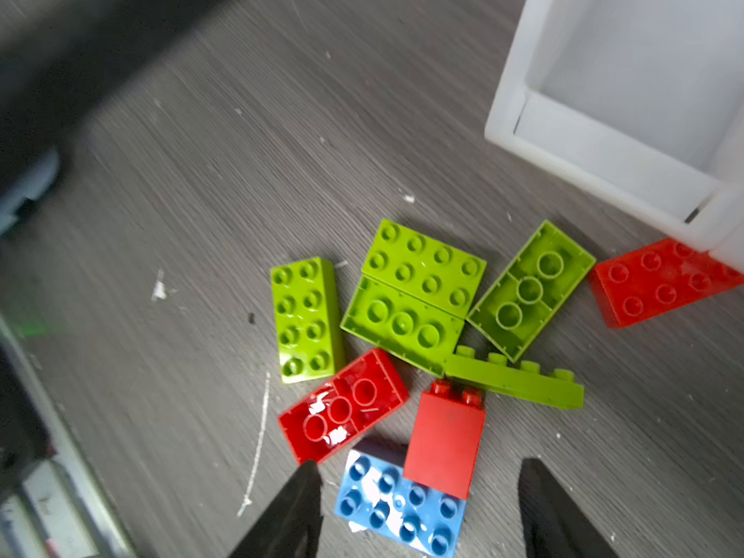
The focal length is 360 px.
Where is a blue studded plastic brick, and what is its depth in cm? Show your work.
Position in the image: (397, 508)
Opposite edges: (343, 476), (460, 527)
Span in pixels = sqrt((460 - 343)**2 + (527 - 476)**2) = 128 px
Actual span ~ 6.1 cm
Distance = focal length * actual span / span in pixels = 360 * 6.1 / 128 = 17.2 cm
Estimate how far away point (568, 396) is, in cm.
16.2
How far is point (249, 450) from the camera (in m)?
0.21
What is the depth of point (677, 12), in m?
0.21
